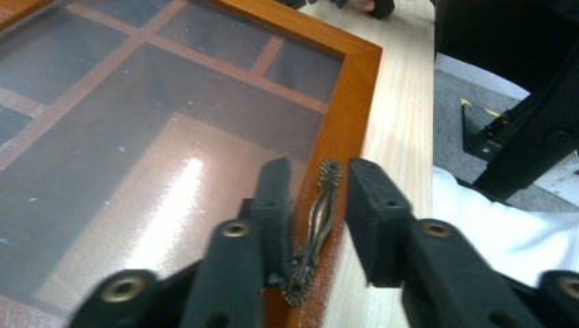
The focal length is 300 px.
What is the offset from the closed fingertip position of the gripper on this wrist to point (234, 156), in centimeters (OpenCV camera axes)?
(-3.9, -1.2, 4.2)

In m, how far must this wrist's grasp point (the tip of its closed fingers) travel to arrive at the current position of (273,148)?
0.053

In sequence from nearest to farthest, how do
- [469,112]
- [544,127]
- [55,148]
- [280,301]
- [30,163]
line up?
[280,301]
[30,163]
[55,148]
[544,127]
[469,112]

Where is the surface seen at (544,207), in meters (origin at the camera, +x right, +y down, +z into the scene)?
(1.058, 0.177, 1.222)

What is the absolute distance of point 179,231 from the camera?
119 mm

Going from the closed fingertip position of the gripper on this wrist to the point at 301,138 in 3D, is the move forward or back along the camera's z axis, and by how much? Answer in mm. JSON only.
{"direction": "forward", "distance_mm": 50}

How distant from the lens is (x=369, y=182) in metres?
0.088

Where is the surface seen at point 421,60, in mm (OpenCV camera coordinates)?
(140, -110, 314)

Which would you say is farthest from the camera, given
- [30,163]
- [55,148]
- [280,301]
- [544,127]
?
[544,127]

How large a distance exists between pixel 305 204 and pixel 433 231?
0.152 feet

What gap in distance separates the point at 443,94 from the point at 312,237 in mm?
1644

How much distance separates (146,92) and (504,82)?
1.927 meters

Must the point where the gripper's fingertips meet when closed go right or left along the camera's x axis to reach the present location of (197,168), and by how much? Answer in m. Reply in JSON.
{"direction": "left", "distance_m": 0.055}

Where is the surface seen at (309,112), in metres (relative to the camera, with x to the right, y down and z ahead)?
(0.011, -0.030, 0.172)

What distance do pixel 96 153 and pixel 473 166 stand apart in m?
1.443

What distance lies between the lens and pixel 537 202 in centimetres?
122.6

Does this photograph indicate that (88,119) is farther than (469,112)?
No

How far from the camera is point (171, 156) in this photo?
148 mm

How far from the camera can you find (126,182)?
13.9cm

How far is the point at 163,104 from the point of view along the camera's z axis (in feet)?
0.533

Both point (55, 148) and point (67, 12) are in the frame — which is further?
point (67, 12)

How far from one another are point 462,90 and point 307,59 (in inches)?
65.95

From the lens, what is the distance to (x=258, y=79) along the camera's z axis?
0.180 meters

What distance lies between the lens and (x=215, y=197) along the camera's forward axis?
0.447 ft

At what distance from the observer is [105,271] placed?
9.8cm

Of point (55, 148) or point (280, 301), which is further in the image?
point (55, 148)

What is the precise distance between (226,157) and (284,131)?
3.6 centimetres
